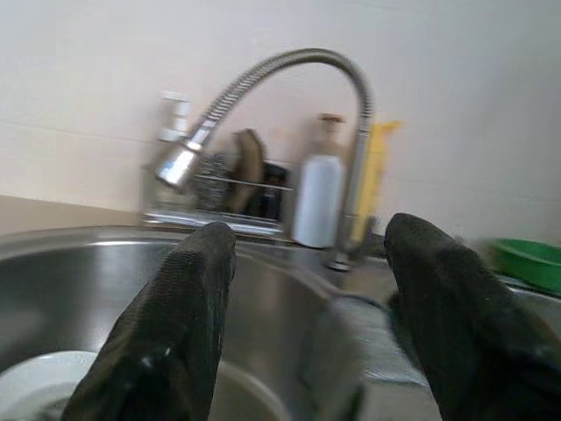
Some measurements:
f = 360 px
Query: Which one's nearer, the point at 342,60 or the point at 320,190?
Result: point at 342,60
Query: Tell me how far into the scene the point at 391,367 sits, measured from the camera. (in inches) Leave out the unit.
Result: 10.6
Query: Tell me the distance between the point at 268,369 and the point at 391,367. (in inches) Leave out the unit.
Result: 8.9
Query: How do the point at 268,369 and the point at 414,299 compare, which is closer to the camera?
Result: point at 414,299
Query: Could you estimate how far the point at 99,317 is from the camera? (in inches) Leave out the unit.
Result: 17.1
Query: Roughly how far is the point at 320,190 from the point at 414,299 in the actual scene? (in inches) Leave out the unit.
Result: 16.7
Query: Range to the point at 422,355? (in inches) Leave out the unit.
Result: 3.0
